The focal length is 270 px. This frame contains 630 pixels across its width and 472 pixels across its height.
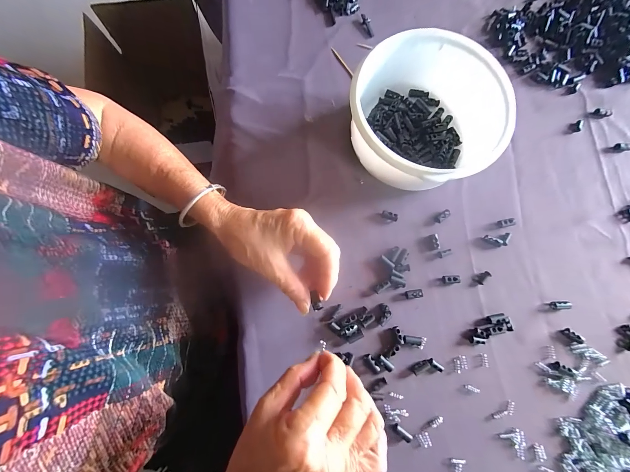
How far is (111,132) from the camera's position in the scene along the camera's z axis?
0.26m

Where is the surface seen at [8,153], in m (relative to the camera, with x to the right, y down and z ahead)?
(-0.214, -0.057, 0.189)

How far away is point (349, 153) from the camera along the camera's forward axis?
1.088ft

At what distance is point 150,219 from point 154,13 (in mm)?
563

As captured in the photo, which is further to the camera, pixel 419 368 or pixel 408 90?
pixel 408 90

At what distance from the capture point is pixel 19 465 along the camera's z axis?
160mm

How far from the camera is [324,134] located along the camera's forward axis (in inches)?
13.23

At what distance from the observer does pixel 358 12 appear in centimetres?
37.0

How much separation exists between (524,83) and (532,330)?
31.6 cm

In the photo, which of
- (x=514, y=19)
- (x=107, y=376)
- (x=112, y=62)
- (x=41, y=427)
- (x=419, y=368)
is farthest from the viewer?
(x=112, y=62)

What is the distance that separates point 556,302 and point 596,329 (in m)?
0.05

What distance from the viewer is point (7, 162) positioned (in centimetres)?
19.1

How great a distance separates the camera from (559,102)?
1.164 ft

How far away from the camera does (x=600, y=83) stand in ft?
1.17

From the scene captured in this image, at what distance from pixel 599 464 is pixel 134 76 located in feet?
3.74

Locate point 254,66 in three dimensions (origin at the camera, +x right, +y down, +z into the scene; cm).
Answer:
(-7.8, -21.8, 34.8)

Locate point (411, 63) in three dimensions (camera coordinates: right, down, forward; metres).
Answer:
(0.112, -0.199, 0.312)

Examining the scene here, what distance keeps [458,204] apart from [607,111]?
0.804 feet

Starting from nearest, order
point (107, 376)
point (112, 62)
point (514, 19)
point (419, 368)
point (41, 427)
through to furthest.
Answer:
point (41, 427) → point (107, 376) → point (419, 368) → point (514, 19) → point (112, 62)

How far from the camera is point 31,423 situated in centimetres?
16.3

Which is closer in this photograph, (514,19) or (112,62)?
(514,19)

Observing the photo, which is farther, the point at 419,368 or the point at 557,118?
the point at 557,118

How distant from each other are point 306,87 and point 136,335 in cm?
34.0
